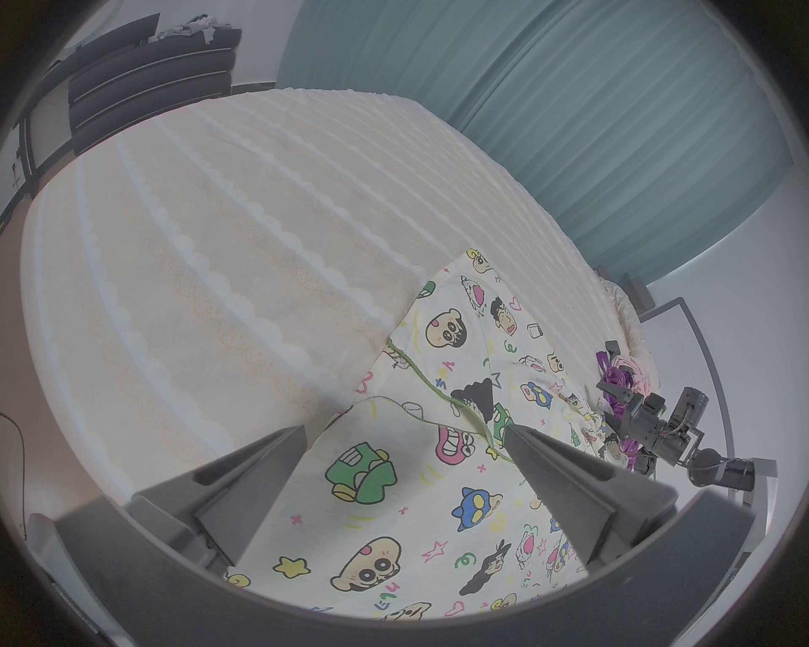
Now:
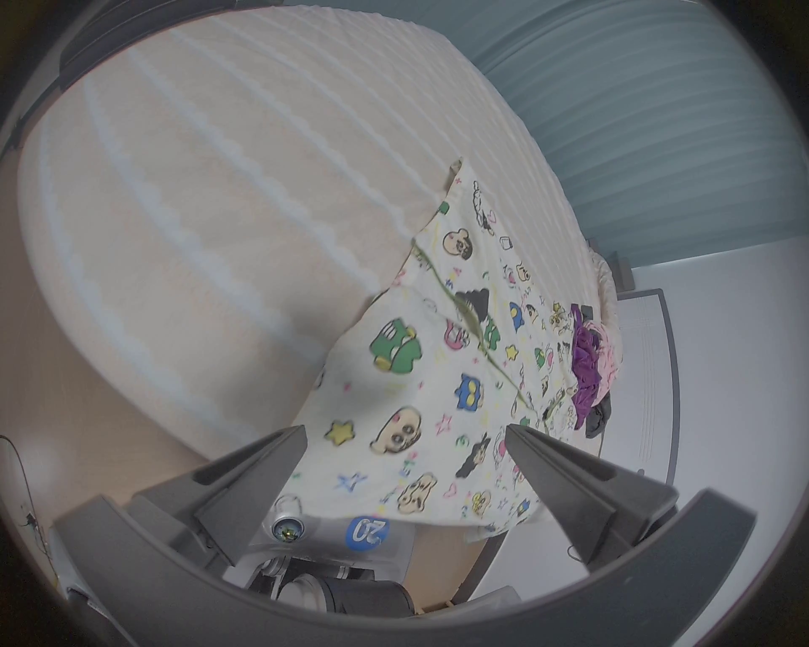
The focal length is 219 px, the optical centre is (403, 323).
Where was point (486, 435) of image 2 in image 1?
[502, 543]
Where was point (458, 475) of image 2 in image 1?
[464, 593]
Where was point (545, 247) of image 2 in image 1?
[552, 291]
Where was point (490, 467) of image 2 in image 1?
[512, 570]
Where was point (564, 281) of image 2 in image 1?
[581, 322]
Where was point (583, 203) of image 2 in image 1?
[583, 234]
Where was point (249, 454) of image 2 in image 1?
on the gripper
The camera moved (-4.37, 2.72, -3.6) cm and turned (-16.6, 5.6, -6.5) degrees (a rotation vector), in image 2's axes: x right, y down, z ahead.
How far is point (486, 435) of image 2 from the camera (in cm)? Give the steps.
In image 1: (502, 543)
Lens distortion: too large to triangulate
Estimated depth ≈ 24.8 cm
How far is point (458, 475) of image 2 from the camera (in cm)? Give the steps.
In image 1: (464, 593)
Lens distortion: too large to triangulate
Estimated depth ≈ 21.8 cm
